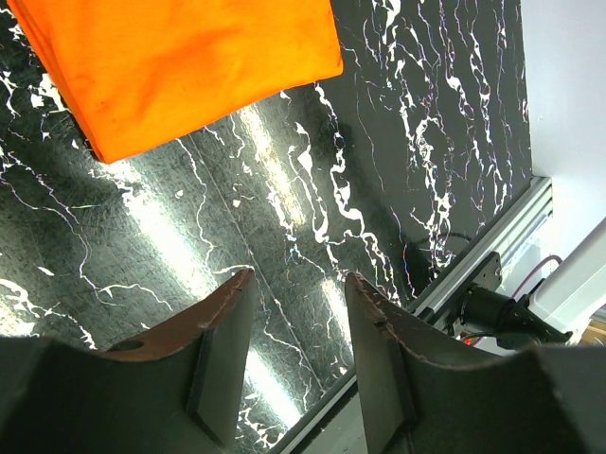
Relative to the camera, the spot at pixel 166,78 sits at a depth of 237 mm.
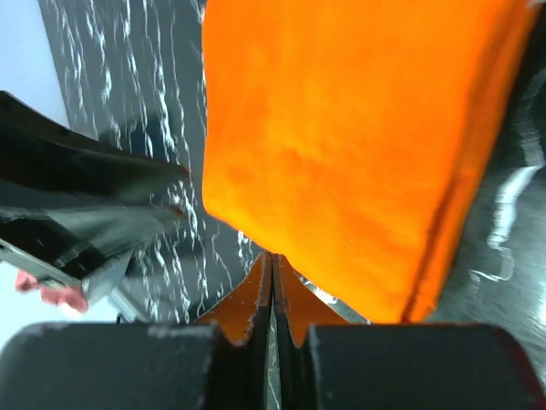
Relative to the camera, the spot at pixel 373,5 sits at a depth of 179 mm.
